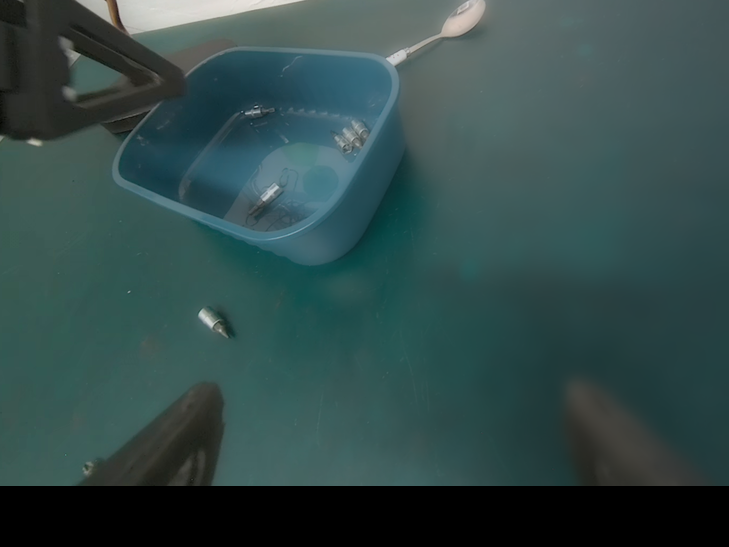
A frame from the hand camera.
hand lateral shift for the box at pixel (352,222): Left 2.3 centimetres.
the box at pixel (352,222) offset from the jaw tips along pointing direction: 16.1 centimetres.
